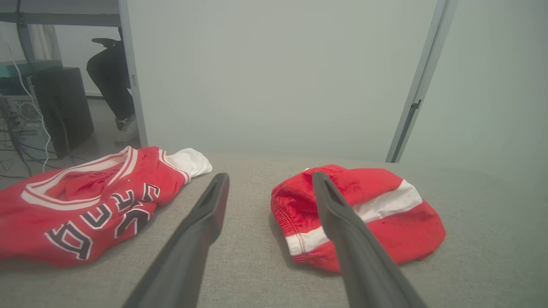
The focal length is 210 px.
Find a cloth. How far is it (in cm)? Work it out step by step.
Position in the image: (107, 64)
Edges: (104, 50), (114, 114)
Size in the image = sqrt((114 - 104)^2 + (114 - 50)^2) = 65 px
True size ≈ 40.5 cm
Distance from the camera = focal length * true size / size in the image = 210 * 40.5 / 65 = 130.8 cm
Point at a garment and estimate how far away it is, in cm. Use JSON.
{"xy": [75, 210], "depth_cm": 27.0}
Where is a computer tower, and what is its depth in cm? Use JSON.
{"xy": [56, 88], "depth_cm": 109.6}
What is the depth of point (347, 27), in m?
0.650
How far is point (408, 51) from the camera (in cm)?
68.9
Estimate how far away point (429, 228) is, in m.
0.263
